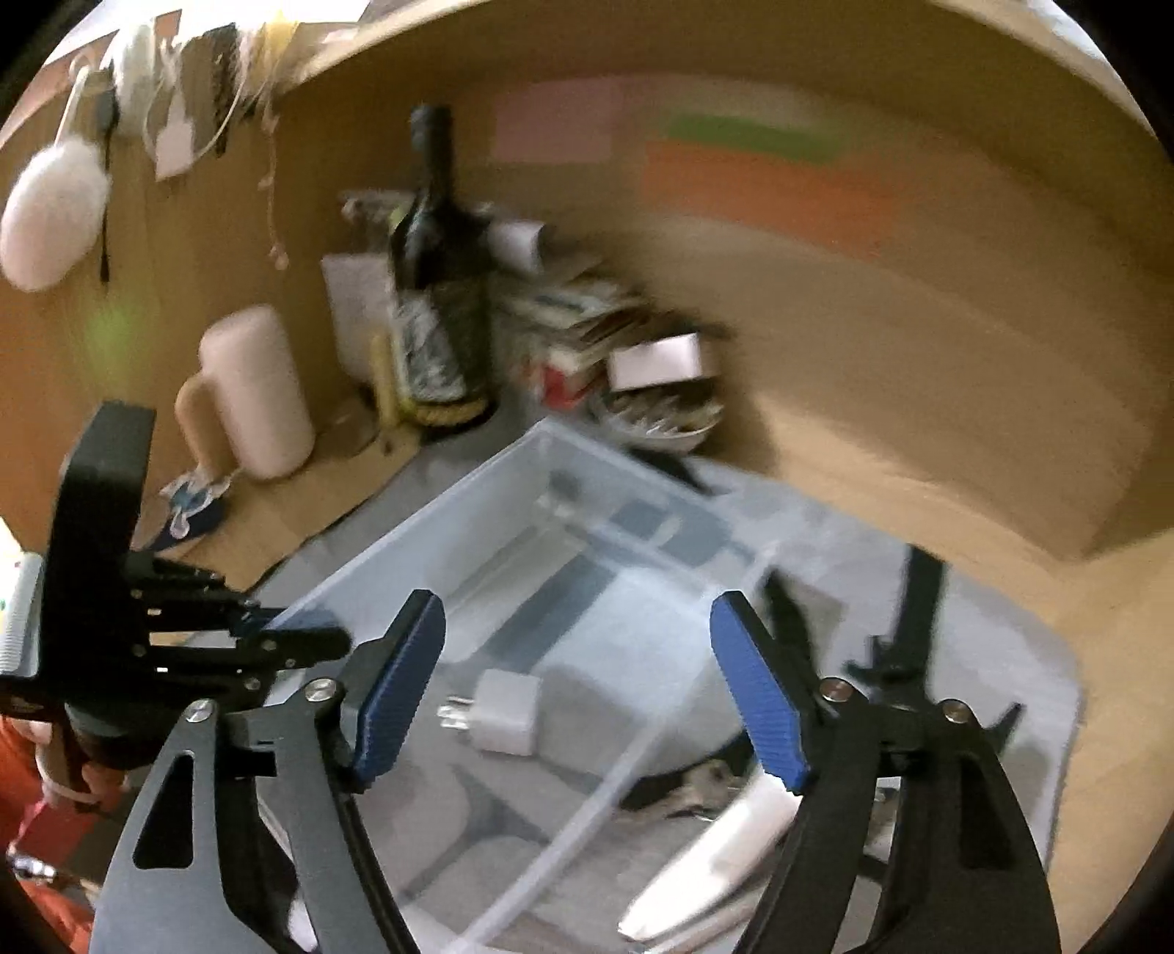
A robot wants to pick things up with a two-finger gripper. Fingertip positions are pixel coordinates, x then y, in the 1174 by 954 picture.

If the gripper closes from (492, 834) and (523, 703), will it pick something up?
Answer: No

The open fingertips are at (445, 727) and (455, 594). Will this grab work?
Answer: No

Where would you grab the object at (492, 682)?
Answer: [[433, 740], [561, 693]]

